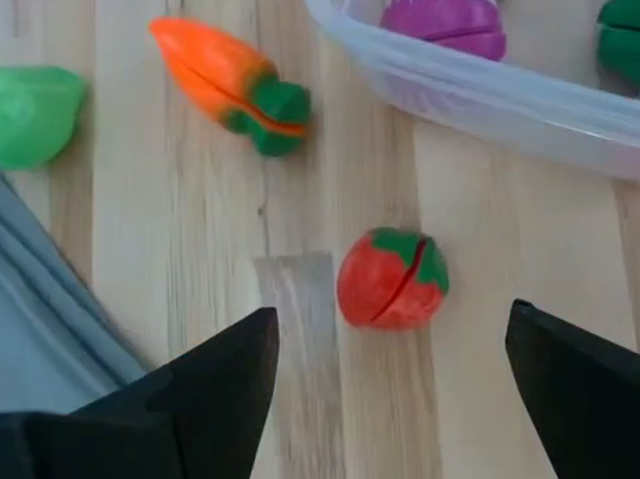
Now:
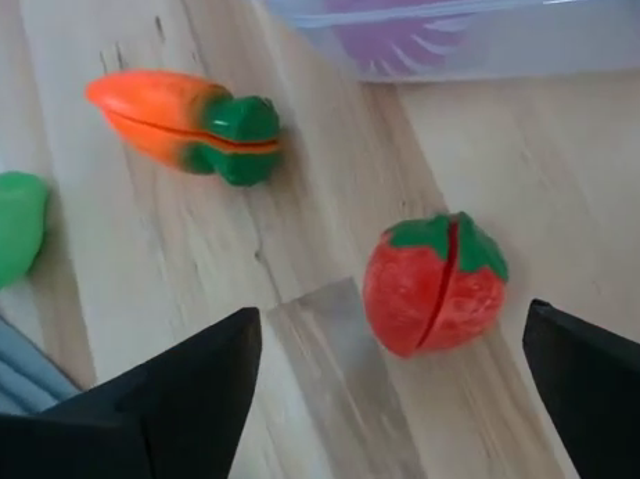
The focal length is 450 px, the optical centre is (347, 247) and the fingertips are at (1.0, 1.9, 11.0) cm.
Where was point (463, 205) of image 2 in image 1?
[433, 224]
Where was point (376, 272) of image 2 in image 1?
[355, 260]
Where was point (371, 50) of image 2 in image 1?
[404, 91]
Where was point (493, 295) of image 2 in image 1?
[433, 303]
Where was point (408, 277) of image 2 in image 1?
[377, 271]
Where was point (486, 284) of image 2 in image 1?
[431, 294]
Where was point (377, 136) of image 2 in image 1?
[385, 147]
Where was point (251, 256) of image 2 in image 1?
[254, 209]
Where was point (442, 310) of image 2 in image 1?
[394, 303]
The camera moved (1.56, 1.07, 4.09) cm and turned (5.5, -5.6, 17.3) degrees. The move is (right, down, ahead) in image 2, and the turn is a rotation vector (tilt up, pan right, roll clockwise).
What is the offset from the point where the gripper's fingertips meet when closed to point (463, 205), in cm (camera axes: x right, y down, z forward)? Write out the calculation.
Match in image 1: (433, 224)
Lens distortion: small
With the camera's turn undone = (433, 224) rotated by (-5.5, 5.6, -17.3) degrees = (474, 235)
Shift in y = 235 − 205 = 30 px
Pixels from centre = 235 − 247 = -12 px
Depth = (focal length × move down − pixels from centre × move ahead) / shift = (450 × 1.07 − (-12) × 4.09) / 30 = (481.5 − (-49.08)) / 30 = 530.58 / 30 = 17.7 cm
Right of the camera = (x − centre x) × depth / focal length = (463 − 347) × 17.7 / 450 = 4.6 cm
Down from the camera = (y − centre y) × depth / focal length = (205 − 247) × 17.7 / 450 = -1.7 cm
From the fingertips = (right, down, depth) − fingertips = (4.6, -1.7, 17.7) − (1.0, 1.9, 11.0) = (3.6, -3.6, 6.7) cm
Between the fingers? no
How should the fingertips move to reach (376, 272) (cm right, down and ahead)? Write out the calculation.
Match in image 1: (355, 260)
Lens distortion: small
With the camera's turn undone = (355, 260) rotated by (-5.5, 5.6, -17.3) degrees = (409, 293)
Shift in x = 409 − 376 = 33 px
Pixels from centre = 409 − 347 = 62 px
Depth = (focal length × move right − pixels from centre × move ahead) / shift = (450 × 1.56 − 62 × 4.09) / 33 = (702 − 253.58) / 33 = 448.42 / 33 = 13.6 cm
Right of the camera = (x − centre x) × depth / focal length = (376 − 347) × 13.6 / 450 = 0.9 cm
Down from the camera = (y − centre y) × depth / focal length = (272 − 247) × 13.6 / 450 = 0.8 cm
From the fingertips = (right, down, depth) − fingertips = (0.9, 0.8, 13.6) − (1.0, 1.9, 11.0) = (-0.1, -1.1, 2.6) cm
Between the fingers? no
